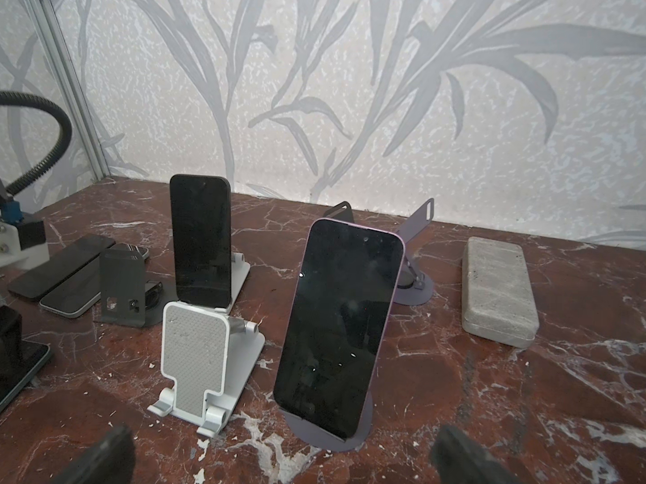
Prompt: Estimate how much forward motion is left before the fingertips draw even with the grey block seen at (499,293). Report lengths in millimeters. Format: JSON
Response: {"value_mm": 239}

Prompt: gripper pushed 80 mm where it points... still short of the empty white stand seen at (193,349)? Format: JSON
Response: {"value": true}

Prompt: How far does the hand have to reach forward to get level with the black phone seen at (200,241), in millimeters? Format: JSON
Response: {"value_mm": 265}

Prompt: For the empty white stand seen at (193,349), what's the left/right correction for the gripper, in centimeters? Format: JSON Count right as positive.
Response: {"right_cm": -7.7}

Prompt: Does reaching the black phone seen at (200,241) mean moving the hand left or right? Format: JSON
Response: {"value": "left"}

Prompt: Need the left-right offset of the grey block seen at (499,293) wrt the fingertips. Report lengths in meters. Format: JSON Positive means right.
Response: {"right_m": 0.249}

